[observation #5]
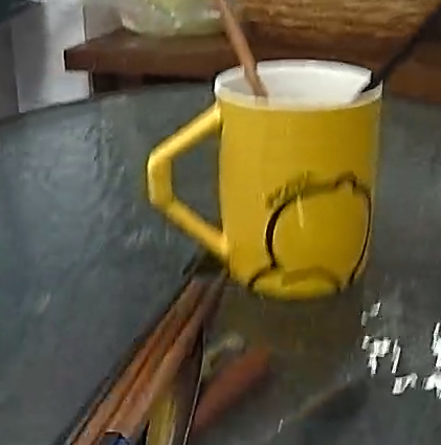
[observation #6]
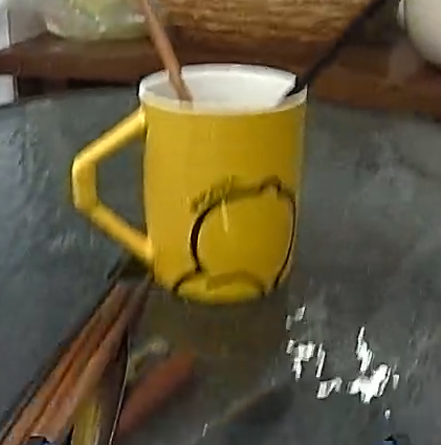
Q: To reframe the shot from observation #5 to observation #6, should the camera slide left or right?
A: right
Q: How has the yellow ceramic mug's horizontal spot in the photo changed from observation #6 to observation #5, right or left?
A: right
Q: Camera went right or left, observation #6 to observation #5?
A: left
